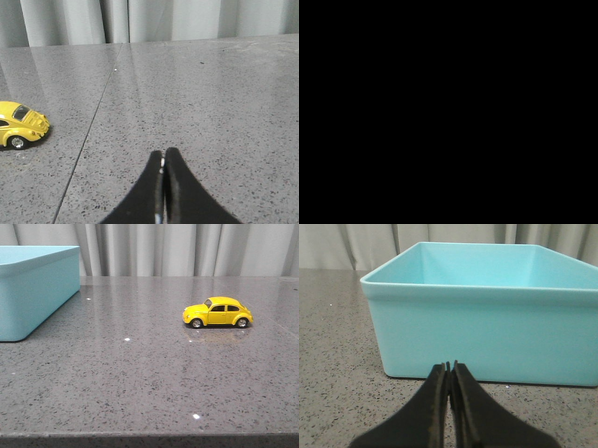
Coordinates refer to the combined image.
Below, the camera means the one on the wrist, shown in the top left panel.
How far apart are the jaw tips and the beetle at (16, 125)? -> Looks like 21.7cm.
